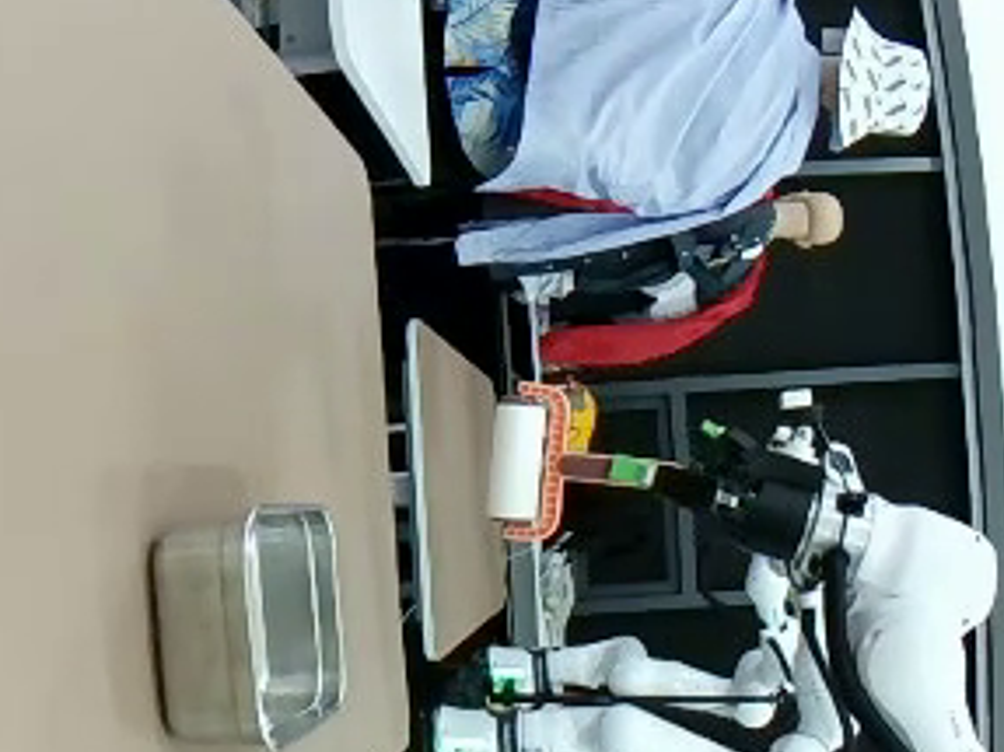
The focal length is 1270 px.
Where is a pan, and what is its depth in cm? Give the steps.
Pixel: (246, 620)
Opposite edges: (238, 514), (256, 747)
Span in pixels = √((256 - 238)² + (747 - 514)²) = 234 px
True span ≈ 11.4 cm
Depth = focal length · true span / span in pixels = 1270 · 11.4 / 234 = 61.9 cm
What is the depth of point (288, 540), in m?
0.708
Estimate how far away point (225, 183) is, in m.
0.779
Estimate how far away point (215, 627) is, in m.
0.605
